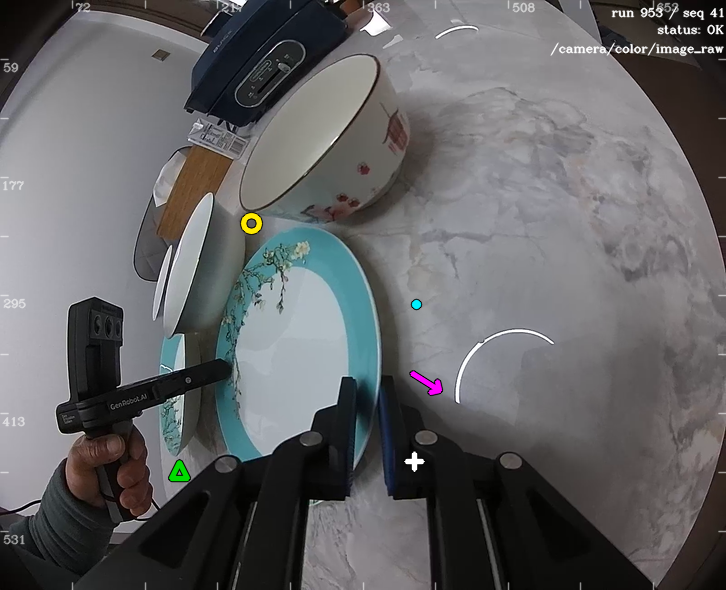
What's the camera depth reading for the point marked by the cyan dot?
5.6 in or so.
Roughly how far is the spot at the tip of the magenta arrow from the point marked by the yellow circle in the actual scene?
10.5 in
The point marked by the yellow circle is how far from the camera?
11.2 in, roughly.
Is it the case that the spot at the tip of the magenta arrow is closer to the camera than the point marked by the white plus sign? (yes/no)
no
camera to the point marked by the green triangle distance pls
14.5 in from the camera.
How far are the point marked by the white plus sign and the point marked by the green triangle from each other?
Straight line: 20.6 in.
